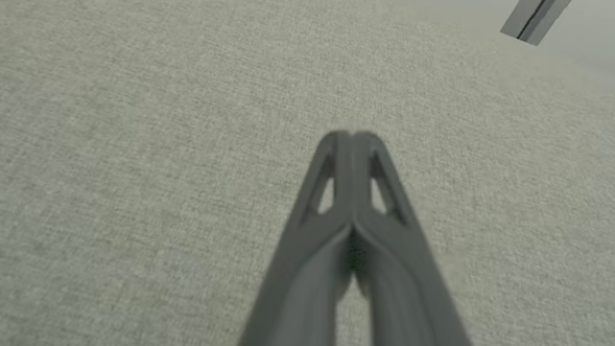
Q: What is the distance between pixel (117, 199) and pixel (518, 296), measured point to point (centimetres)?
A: 16.0 centimetres
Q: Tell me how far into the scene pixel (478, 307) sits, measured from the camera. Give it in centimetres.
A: 20.0 centimetres
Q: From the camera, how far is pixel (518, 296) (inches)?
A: 8.2 inches
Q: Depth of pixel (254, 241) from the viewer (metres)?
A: 0.193 metres
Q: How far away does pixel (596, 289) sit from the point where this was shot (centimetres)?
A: 22.2 centimetres
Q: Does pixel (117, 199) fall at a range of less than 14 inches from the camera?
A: yes
